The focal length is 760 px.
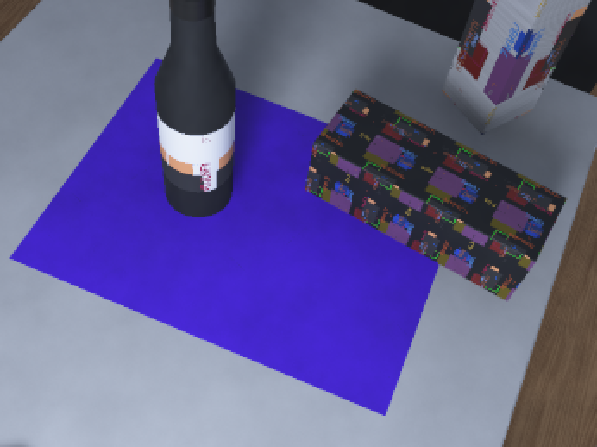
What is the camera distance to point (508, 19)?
65.1cm

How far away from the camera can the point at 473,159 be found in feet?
2.107

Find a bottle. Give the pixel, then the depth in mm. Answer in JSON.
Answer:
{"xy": [195, 102], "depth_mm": 548}

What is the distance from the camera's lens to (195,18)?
496 millimetres

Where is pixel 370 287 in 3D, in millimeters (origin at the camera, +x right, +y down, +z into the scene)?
(62, 54, 649)

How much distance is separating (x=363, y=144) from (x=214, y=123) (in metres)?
0.137

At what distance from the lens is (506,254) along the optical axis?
60.6cm

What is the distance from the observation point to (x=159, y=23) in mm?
792

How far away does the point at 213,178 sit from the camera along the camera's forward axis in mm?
627

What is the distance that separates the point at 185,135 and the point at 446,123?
0.296m

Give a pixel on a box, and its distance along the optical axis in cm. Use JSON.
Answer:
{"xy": [523, 19], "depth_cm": 63.5}

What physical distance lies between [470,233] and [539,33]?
18.7 cm

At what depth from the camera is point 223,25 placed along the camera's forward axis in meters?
0.799

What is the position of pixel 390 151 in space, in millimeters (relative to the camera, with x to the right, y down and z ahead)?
(78, -61, 639)

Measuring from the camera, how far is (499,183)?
63.1 centimetres
